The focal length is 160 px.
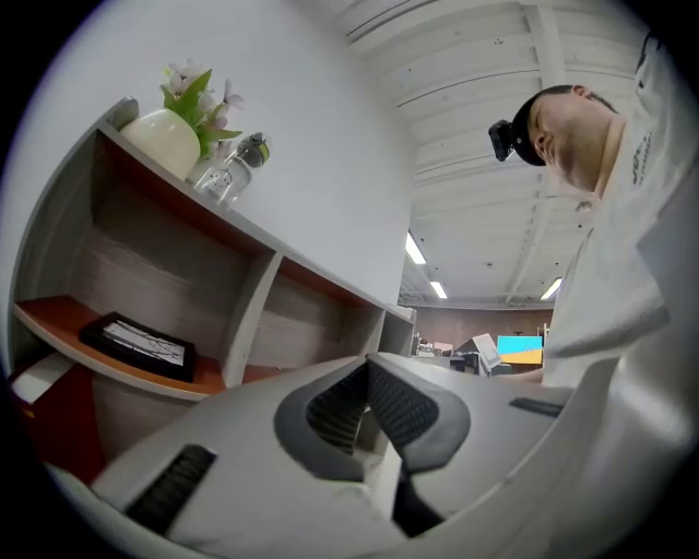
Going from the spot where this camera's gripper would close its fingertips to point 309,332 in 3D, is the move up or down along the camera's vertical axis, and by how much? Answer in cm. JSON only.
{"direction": "down", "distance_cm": 9.1}

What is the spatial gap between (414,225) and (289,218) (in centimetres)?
248.8

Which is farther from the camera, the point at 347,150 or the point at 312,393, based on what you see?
the point at 347,150

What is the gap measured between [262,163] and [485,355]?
52.4cm

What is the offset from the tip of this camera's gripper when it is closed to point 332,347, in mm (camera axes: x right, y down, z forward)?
(-72, 157, 351)

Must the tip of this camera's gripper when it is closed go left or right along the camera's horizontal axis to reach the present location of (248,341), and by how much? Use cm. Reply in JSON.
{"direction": "left", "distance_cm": 14.3}

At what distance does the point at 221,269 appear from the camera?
25.5cm

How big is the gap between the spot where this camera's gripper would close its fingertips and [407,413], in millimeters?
50

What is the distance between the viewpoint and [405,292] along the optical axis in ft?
16.23

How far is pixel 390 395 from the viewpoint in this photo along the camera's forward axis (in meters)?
0.08

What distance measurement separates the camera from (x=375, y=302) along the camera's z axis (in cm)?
40.6

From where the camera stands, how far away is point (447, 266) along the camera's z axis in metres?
3.37

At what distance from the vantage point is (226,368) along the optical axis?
0.614ft

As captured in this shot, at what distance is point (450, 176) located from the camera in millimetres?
1510

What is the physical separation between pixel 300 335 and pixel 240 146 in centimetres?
41.6

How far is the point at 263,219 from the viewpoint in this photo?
32.0 cm

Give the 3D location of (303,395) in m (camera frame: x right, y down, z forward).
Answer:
(-0.022, 0.052, 0.061)

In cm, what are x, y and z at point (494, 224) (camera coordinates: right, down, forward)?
(200.6, -75.4, 188.5)

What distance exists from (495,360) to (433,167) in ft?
6.36

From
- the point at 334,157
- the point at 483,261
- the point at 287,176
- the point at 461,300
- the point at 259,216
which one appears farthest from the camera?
the point at 461,300

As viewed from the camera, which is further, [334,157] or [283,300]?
[334,157]

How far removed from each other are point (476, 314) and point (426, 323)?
165.4cm

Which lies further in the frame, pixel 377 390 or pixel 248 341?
pixel 248 341

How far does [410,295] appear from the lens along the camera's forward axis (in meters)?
5.04

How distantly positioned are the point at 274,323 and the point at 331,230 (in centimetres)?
29.9

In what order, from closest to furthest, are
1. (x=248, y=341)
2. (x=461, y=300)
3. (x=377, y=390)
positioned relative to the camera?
(x=377, y=390), (x=248, y=341), (x=461, y=300)

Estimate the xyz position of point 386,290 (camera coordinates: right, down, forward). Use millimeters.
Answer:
(141, 64, 722)
